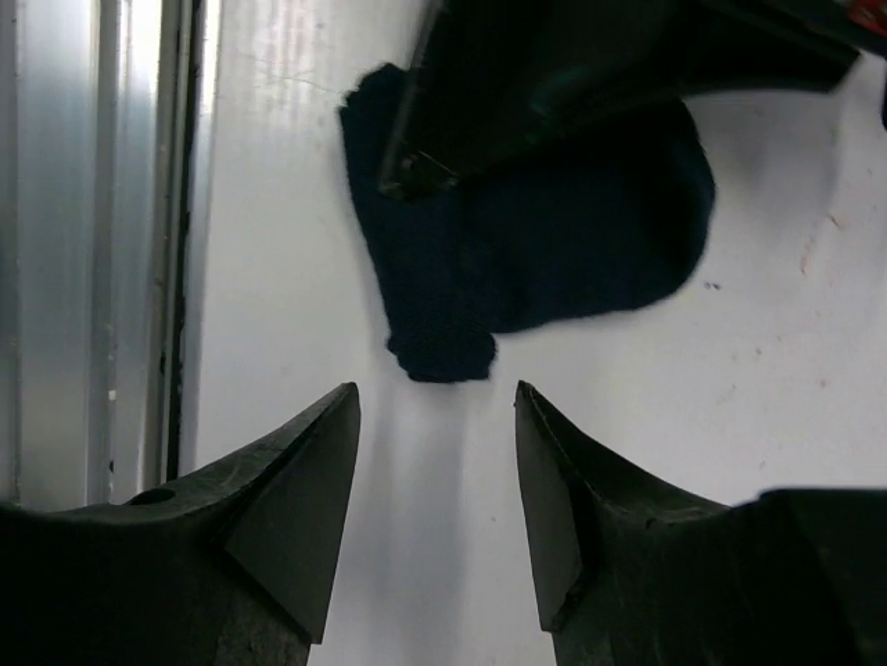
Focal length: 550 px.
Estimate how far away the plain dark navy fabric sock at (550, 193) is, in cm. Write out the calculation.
True size ≈ 11.6 cm
Edges: (366, 239), (704, 156)
Size in pixels = √((704 - 366)² + (239 - 156)²) = 348 px
Distance from the camera = focal length × true size / size in pixels = 550 × 11.6 / 348 = 18.3 cm
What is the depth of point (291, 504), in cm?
9.1
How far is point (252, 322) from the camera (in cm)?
18.7
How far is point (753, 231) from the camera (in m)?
0.20
